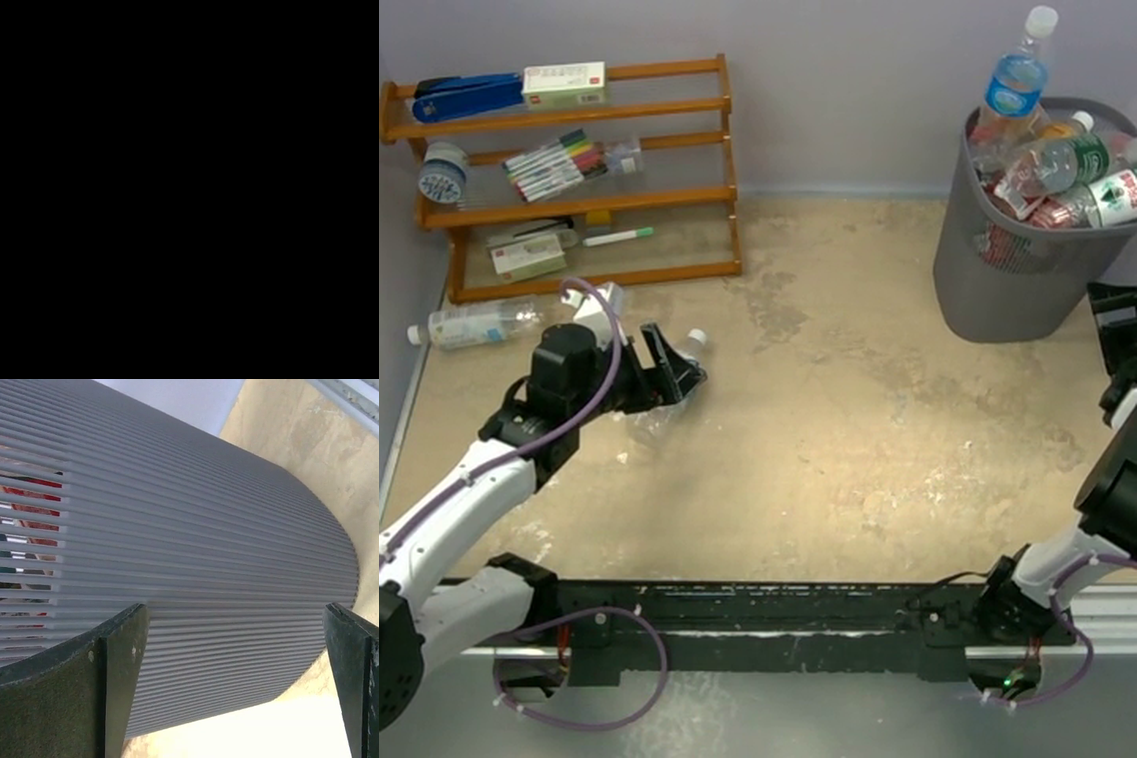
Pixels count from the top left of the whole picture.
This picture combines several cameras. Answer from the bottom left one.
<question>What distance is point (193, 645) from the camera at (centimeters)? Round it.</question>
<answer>Its depth is about 17 centimeters.</answer>
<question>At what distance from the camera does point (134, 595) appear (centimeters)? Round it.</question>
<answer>15 centimeters, roughly.</answer>
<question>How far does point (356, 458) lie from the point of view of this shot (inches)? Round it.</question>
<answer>Maybe 10 inches.</answer>
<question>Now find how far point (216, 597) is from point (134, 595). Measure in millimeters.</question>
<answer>It comes to 39 millimeters.</answer>
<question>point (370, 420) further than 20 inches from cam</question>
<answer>no</answer>
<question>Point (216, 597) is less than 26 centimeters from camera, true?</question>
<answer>yes</answer>
